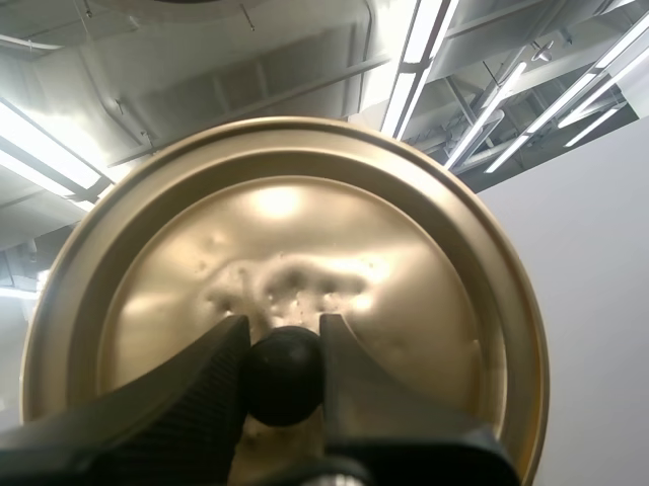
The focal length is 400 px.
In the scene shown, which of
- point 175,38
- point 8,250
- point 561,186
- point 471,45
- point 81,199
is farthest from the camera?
point 8,250

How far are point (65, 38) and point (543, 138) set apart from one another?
17.884 feet

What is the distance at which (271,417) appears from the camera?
114 millimetres

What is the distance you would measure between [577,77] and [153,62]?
4266 millimetres

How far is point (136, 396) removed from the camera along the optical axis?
0.073 metres

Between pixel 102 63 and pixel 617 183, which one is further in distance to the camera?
pixel 102 63

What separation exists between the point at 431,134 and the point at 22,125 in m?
4.309

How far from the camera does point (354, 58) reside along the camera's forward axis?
2.219 meters

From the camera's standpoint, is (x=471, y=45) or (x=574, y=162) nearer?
(x=574, y=162)

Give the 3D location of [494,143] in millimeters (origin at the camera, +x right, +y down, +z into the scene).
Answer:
(2229, -1355, 5382)

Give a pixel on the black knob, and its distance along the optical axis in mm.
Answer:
(285, 378), 114 mm

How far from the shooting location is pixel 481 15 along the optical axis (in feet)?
7.619

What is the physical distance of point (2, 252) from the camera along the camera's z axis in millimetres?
2919

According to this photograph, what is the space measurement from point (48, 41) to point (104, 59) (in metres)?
0.640

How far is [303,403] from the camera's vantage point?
4.49 inches

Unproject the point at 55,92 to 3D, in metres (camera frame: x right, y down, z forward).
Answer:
(-1.239, -0.671, 1.749)

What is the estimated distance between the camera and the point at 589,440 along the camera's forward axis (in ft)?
1.604

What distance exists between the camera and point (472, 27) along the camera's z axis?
2387 millimetres
